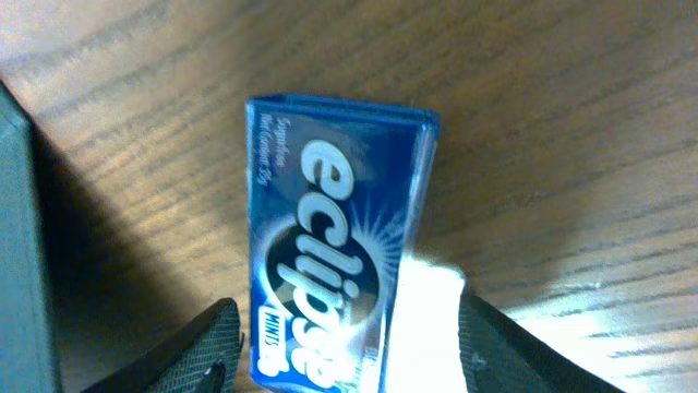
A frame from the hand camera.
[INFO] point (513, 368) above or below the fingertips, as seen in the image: below
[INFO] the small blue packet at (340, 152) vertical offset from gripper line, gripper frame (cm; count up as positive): 5
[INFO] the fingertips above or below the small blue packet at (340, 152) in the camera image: below
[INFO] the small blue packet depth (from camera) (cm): 7
